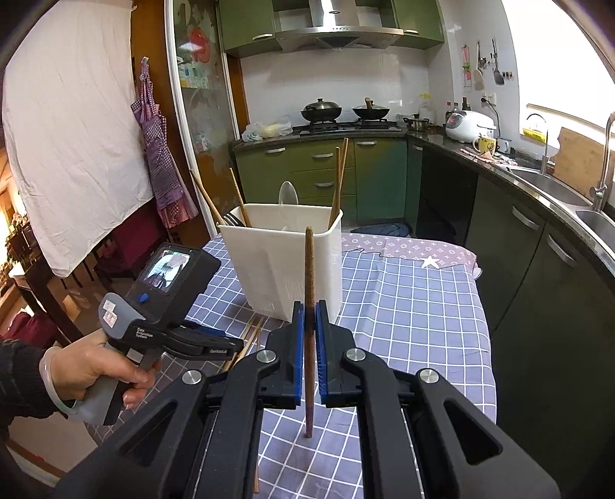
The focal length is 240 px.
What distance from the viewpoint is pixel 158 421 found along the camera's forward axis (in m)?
0.045

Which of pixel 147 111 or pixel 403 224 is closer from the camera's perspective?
pixel 147 111

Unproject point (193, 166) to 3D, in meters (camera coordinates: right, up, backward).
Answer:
(-0.588, 0.452, -1.076)

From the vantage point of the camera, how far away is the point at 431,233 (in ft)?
4.302

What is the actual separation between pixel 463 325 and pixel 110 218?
1.320 metres

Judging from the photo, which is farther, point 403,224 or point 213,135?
point 403,224

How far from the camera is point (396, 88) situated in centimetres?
164.1

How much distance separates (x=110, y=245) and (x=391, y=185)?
201.5 centimetres

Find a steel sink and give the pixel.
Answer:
(554, 188)

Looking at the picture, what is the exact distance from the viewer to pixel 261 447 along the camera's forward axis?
18.5 cm

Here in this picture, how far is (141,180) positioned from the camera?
1.038 meters

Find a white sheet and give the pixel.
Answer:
(73,134)

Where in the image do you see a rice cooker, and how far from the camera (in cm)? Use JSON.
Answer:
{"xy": [468, 125], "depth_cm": 97.7}

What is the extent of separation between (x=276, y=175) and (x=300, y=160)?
219mm

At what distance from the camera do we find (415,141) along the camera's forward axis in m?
1.293

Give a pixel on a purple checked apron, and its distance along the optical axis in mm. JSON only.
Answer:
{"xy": [157, 153], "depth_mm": 979}

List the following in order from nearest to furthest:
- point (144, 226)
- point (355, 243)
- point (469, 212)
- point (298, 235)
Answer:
point (298, 235)
point (355, 243)
point (469, 212)
point (144, 226)

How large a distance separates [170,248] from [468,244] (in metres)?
1.089

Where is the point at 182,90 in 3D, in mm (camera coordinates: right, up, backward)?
(-666, 875, -917)

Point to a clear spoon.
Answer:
(288, 195)

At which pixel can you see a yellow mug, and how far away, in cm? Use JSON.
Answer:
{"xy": [485, 144], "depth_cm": 76.9}

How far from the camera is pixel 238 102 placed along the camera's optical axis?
1.661 m

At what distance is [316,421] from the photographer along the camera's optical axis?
0.683ft
